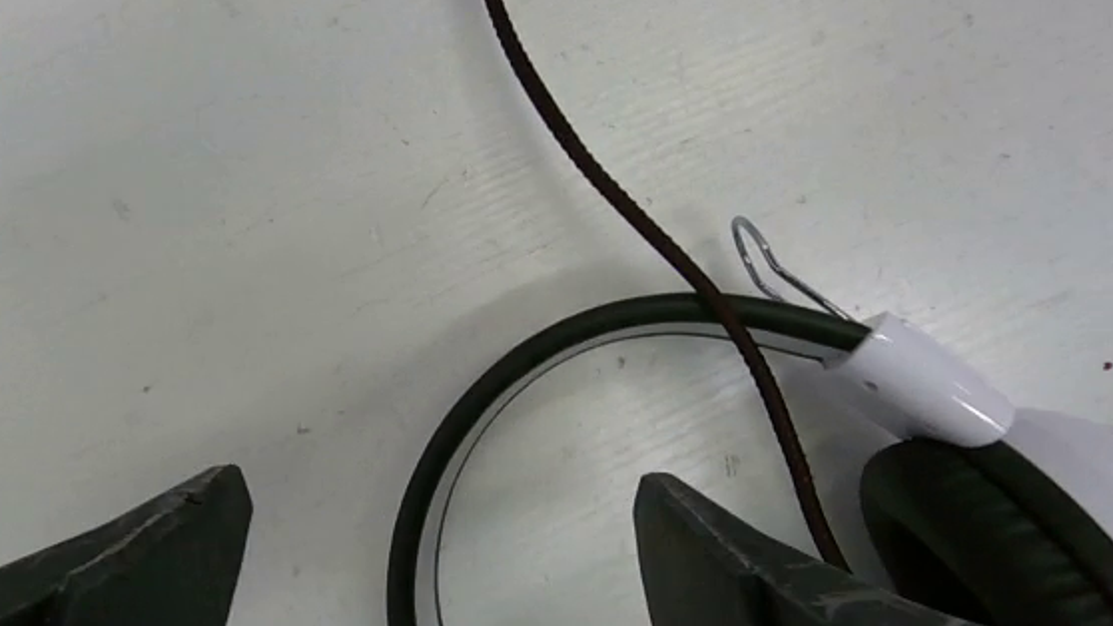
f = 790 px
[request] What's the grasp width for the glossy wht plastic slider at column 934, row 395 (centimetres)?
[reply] 2.2 cm
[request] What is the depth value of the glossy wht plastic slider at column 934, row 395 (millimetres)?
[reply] 168 mm
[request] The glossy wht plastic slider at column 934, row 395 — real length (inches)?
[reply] 1.4 in
